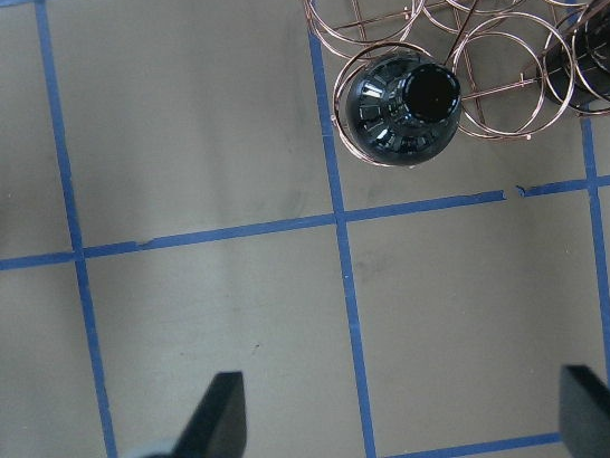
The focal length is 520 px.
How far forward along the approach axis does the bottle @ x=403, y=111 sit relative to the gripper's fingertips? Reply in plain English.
3 inches.
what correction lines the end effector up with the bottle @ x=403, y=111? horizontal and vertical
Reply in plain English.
Move 0 inches to the right and 3 inches up to align with the bottle @ x=403, y=111.
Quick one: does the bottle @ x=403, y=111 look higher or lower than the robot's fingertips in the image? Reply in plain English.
The bottle @ x=403, y=111 is higher in the image.
